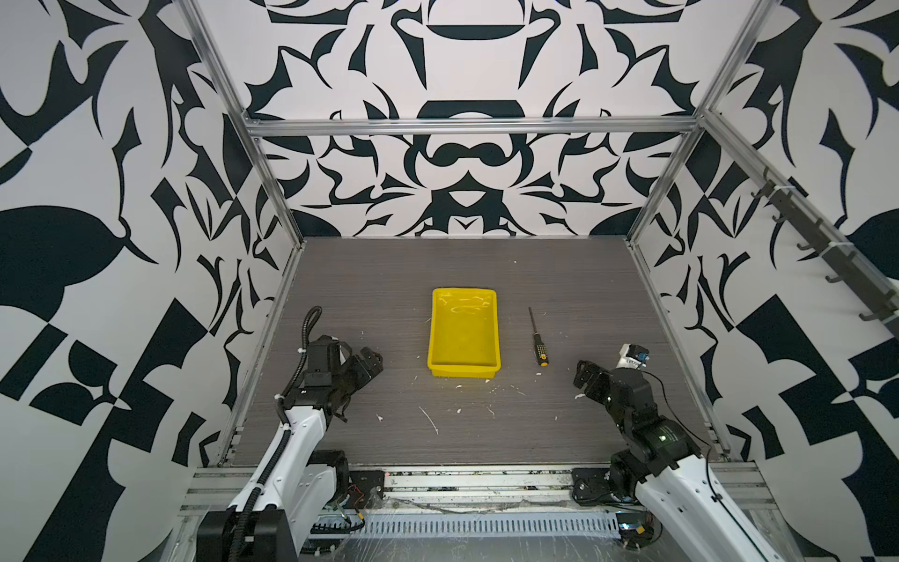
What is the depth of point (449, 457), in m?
0.80
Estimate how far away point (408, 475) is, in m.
0.78
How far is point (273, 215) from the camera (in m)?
1.15
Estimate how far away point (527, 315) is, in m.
1.04
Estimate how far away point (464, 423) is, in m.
0.85
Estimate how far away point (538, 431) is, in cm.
83.8
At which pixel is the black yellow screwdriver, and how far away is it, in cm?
(541, 352), 93.4 cm
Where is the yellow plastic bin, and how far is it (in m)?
(463, 320), 1.021 m
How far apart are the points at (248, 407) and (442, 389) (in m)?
0.49
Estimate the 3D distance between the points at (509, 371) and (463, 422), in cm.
17.9
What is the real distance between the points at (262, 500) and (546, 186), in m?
1.05
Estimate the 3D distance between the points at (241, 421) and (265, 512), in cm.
54.6
